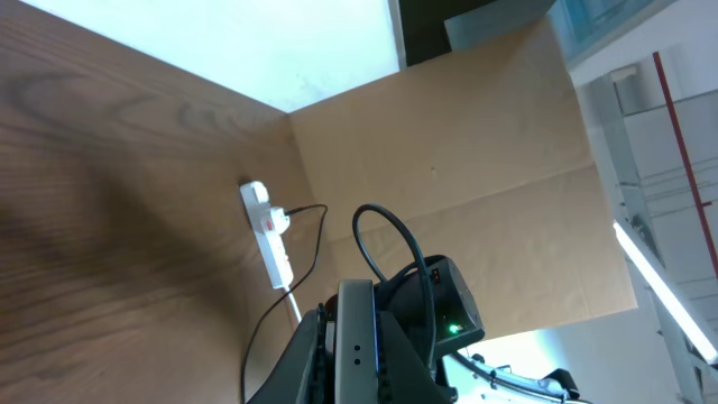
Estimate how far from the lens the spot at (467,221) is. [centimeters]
approx. 104.5 centimetres
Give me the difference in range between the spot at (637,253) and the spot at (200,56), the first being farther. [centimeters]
approx. 180.4 centimetres
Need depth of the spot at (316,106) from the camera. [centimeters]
approx. 111.0 centimetres
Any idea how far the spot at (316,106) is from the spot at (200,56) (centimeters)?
approx. 53.1 centimetres
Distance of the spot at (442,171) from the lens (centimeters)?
approx. 105.0 centimetres
